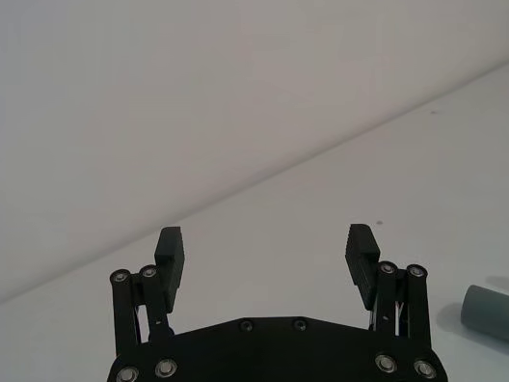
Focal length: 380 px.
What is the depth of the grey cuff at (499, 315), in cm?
22.1
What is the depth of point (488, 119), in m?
0.485
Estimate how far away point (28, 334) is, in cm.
30.9
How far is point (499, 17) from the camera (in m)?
0.559
